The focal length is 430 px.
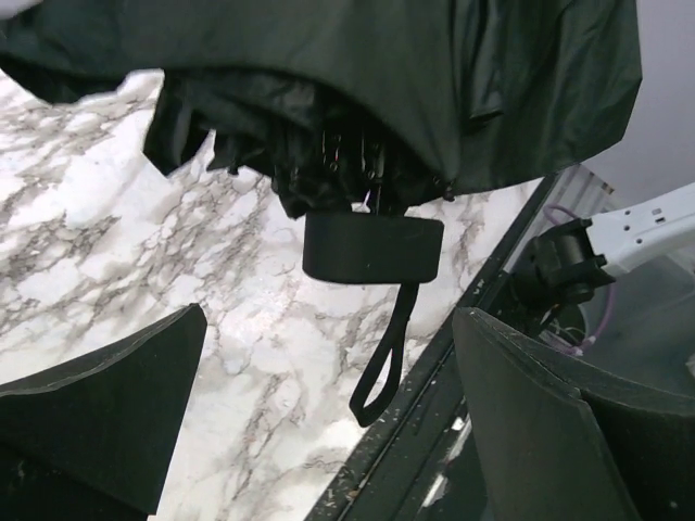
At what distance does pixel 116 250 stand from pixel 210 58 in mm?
426

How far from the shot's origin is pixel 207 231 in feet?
1.70

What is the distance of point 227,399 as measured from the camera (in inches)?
17.48

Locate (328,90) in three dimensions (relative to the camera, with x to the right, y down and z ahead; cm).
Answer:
(-0.6, -4.8, 11.6)

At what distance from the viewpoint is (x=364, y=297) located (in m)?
0.54

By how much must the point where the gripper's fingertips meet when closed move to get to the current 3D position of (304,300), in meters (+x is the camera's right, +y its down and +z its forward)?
(-0.049, 0.023, 0.364)

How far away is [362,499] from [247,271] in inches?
11.08

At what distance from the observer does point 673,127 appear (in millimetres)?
630

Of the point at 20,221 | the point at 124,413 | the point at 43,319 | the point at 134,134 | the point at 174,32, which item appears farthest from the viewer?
the point at 134,134

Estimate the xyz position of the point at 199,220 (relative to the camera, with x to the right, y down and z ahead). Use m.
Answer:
(-0.185, -0.055, 0.520)

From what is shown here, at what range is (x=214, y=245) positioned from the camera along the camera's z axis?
0.51 metres

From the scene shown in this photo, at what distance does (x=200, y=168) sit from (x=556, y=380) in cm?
54.4

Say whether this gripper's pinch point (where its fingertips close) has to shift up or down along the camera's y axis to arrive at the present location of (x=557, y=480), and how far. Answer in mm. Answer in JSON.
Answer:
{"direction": "down", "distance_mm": 21}

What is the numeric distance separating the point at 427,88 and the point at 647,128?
2.315ft

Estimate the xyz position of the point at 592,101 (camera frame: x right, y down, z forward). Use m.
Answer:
(0.082, -0.056, 0.143)

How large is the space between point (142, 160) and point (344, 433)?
41.3 cm

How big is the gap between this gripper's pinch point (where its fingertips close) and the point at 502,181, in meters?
0.08

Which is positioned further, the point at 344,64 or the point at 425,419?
the point at 425,419

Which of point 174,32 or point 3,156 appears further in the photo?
point 3,156

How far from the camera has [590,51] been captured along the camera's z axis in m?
0.14

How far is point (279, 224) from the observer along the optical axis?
0.55m

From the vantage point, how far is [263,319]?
19.30 inches

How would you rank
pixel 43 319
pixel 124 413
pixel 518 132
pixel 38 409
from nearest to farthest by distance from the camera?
pixel 38 409, pixel 124 413, pixel 518 132, pixel 43 319

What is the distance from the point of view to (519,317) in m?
0.58

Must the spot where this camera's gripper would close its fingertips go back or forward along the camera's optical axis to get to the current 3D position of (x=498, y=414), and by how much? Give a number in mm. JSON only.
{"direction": "back", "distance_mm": 43}

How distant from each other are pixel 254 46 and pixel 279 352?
0.40 meters

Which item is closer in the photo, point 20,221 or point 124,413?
point 124,413
